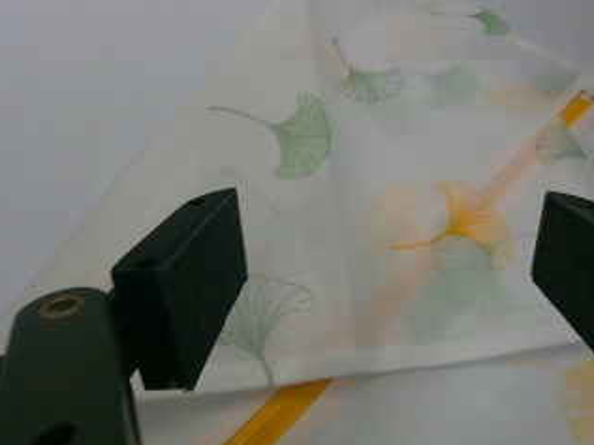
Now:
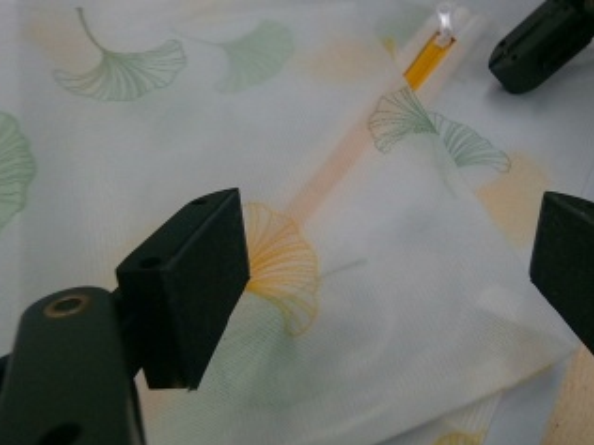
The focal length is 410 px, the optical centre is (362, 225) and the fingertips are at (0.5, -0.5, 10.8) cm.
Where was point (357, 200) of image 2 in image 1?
[530, 194]
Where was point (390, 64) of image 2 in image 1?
[548, 107]
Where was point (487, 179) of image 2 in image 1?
out of view
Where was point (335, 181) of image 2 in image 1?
[514, 179]
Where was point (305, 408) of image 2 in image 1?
[504, 317]
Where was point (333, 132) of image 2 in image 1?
[510, 147]
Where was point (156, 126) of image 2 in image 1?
[389, 123]
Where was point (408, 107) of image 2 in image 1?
[565, 138]
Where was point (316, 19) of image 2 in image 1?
[491, 68]
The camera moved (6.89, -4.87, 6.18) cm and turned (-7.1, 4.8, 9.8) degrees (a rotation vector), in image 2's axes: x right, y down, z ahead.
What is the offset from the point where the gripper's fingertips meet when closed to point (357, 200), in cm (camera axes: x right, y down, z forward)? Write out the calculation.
Same point in image 1: (530, 194)
Lens distortion: small
Corrected for the turn = (530, 194) rotated by (7.1, -4.8, -9.8) degrees = (482, 119)
Disparity in x = 482 - 357 = 125 px
Pixels from centre = 482 - 362 = 120 px
Depth = (focal length * move right - pixels from centre * move ahead) / disparity = (410 * 6.89 - 120 * 6.18) / 125 = (2824.9 - 741.6) / 125 = 2083.3 / 125 = 16.7 cm
Right of the camera = (x - centre x) * depth / focal length = (357 - 362) * 16.7 / 410 = -0.2 cm
Down from the camera = (y - centre y) * depth / focal length = (200 - 225) * 16.7 / 410 = -1.0 cm
From the fingertips = (right, down, depth) - fingertips = (-0.2, -1.0, 16.7) - (0.5, -0.5, 10.8) = (-0.7, -0.5, 5.9) cm
Between the fingers? no
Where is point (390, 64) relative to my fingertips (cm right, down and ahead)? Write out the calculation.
Same point in image 1: (548, 107)
Lens distortion: small
Corrected for the turn = (548, 107) rotated by (7.1, -4.8, -9.8) degrees = (489, 27)
Disparity in x = 489 - 390 = 99 px
Pixels from centre = 489 - 362 = 127 px
Depth = (focal length * move right - pixels from centre * move ahead) / disparity = (410 * 6.89 - 127 * 6.18) / 99 = (2824.9 - 784.86) / 99 = 2040.04 / 99 = 20.6 cm
Right of the camera = (x - centre x) * depth / focal length = (390 - 362) * 20.6 / 410 = 1.4 cm
Down from the camera = (y - centre y) * depth / focal length = (64 - 225) * 20.6 / 410 = -8.1 cm
From the fingertips = (right, down, depth) - fingertips = (1.4, -8.1, 20.6) - (0.5, -0.5, 10.8) = (0.9, -7.6, 9.8) cm
Between the fingers? no
